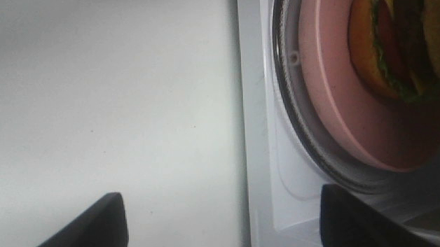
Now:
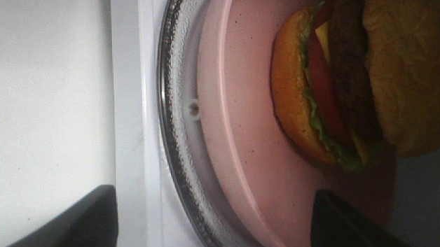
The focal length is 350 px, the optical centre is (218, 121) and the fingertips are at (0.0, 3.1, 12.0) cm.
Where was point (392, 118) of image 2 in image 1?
[439, 57]
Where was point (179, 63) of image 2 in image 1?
[285, 25]
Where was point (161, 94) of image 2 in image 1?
[276, 48]
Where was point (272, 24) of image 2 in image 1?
out of view
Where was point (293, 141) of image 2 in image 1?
[364, 81]
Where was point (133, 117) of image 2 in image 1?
[256, 63]
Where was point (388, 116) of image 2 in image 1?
[437, 56]
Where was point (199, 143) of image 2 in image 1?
[297, 81]
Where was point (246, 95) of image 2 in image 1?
[332, 47]
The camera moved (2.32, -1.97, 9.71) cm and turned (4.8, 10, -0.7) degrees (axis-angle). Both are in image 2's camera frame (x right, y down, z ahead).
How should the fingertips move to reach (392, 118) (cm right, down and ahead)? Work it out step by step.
In image 1: (439, 57)
Lens distortion: small
Without the rotation = (439, 57) rotated by (-4.8, -10, 0.7) degrees = (360, 93)
Disparity in x = 360 - 392 = -32 px
Pixels from centre = 360 - 218 = 142 px
Depth = (focal length * move right - pixels from centre * move ahead) / disparity = (350 * 2.32 - 142 * 9.71) / (-32) = (812 - 1378.82) / (-32) = -566.82 / (-32) = 17.7 cm
Right of the camera ≈ 8.7 cm
Down from the camera ≈ -0.2 cm
Offset = (right, down, depth) - fingertips = (8.7, -0.2, 17.7) - (0.0, 3.1, 12.0) = (8.7, -3.3, 5.7) cm
Between the fingers? no
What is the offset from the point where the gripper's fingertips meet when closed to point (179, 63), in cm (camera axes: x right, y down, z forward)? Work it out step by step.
In image 1: (285, 25)
Lens distortion: small
Without the rotation = (285, 25) rotated by (-4.8, -10, 0.7) degrees = (223, 58)
Disparity in x = 223 - 179 = 44 px
Pixels from centre = 223 - 218 = 5 px
Depth = (focal length * move right - pixels from centre * move ahead) / disparity = (350 * 2.32 - 5 * 9.71) / 44 = (812 - 48.55) / 44 = 763.45 / 44 = 17.4 cm
Right of the camera = (x - centre x) * depth / focal length = (179 - 218) * 17.4 / 350 = -1.9 cm
Down from the camera = (y - centre y) * depth / focal length = (63 - 121) * 17.4 / 350 = -2.9 cm
Offset = (right, down, depth) - fingertips = (-1.9, -2.9, 17.4) - (0.0, 3.1, 12.0) = (-1.9, -6.0, 5.4) cm
Between the fingers? no
